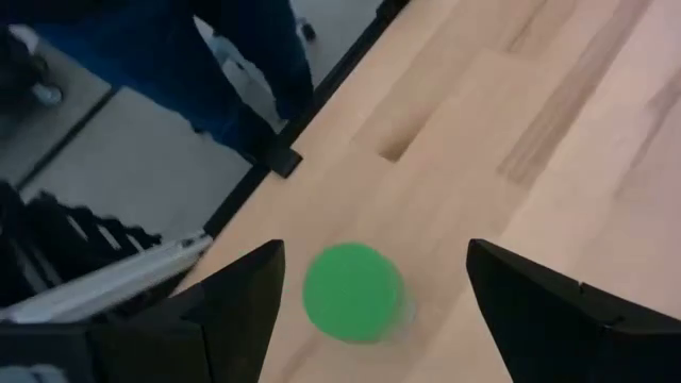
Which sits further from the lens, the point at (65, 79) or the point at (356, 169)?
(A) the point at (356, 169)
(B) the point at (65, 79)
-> B
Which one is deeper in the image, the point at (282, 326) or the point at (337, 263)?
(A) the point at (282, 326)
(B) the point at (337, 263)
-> A
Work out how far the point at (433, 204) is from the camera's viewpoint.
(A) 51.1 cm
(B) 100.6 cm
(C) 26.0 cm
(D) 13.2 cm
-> C
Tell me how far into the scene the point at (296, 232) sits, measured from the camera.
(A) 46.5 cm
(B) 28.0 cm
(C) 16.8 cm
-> B
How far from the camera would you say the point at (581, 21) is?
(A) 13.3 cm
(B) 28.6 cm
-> B
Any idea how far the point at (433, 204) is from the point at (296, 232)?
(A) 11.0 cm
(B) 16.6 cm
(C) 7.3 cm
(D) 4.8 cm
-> A
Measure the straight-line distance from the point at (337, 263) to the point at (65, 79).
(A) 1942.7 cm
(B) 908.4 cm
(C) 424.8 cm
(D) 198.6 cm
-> D
